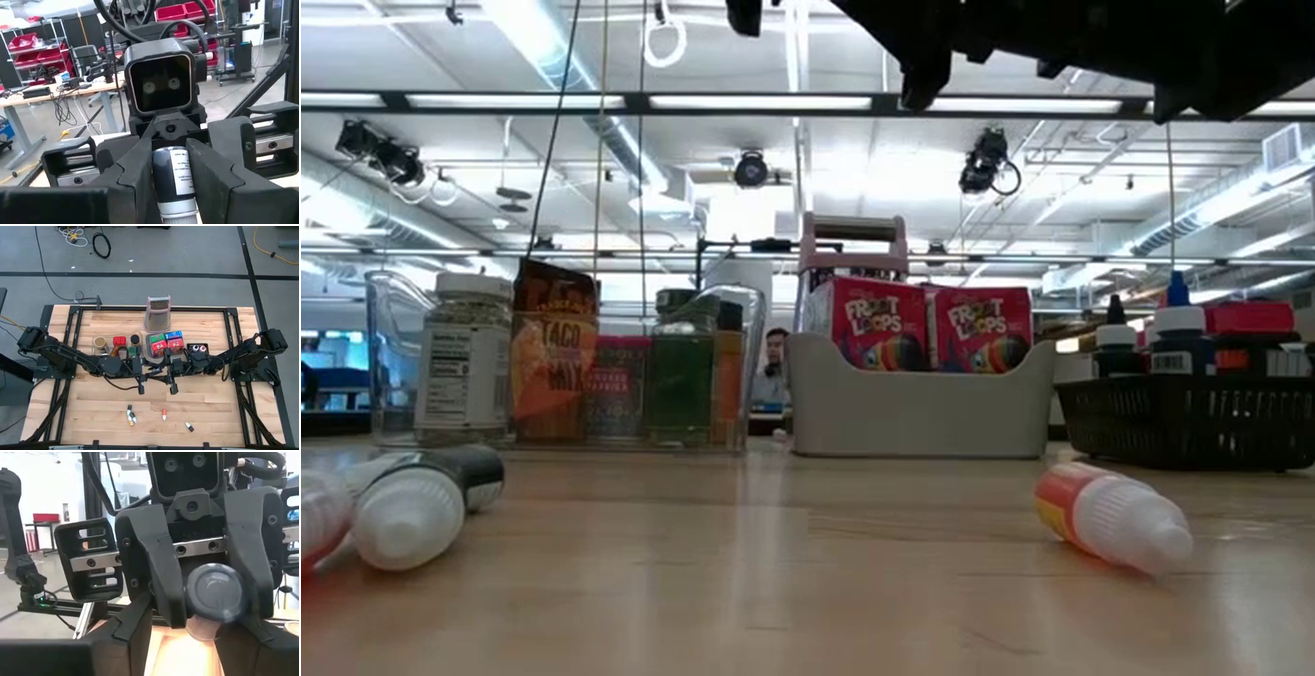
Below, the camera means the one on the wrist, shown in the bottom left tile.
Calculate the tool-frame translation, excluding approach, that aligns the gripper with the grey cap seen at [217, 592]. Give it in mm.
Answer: Move the gripper 9 mm to the right and 20 mm up.
